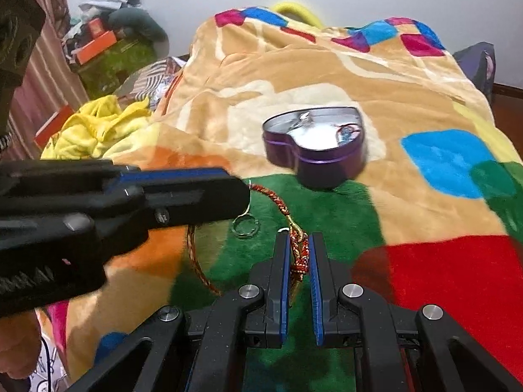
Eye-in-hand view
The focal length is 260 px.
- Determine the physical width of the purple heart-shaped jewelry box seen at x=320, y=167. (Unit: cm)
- Something like 9.5 centimeters.
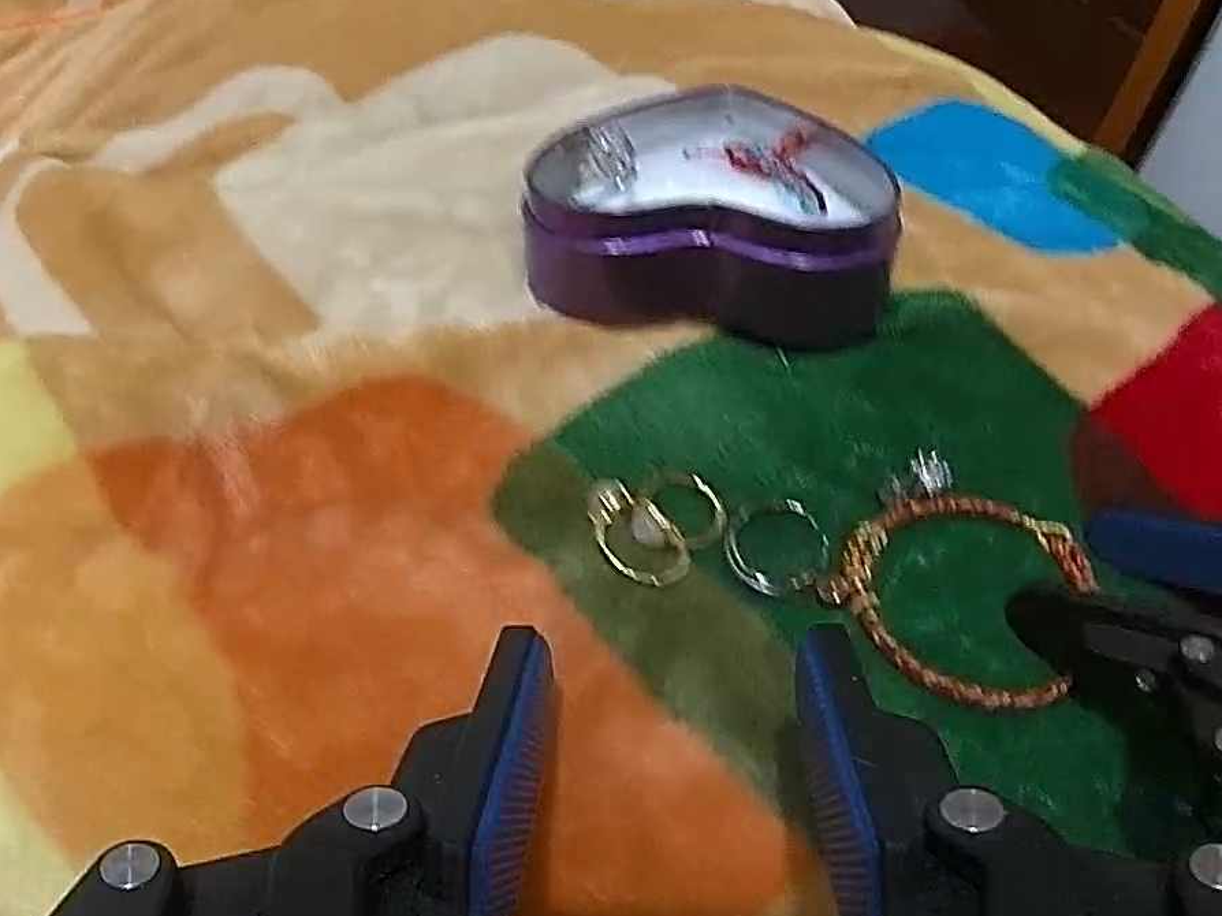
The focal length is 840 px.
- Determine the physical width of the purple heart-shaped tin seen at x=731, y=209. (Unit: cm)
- Something like 9.8 centimeters.
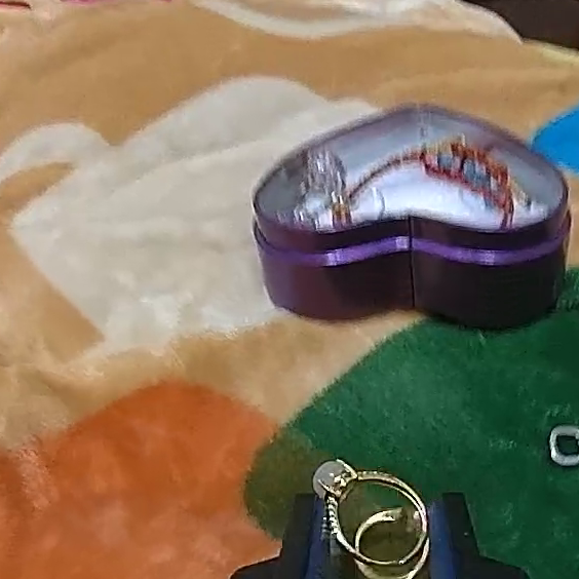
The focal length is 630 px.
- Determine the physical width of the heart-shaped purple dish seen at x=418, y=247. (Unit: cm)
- Something like 9.9 centimeters.
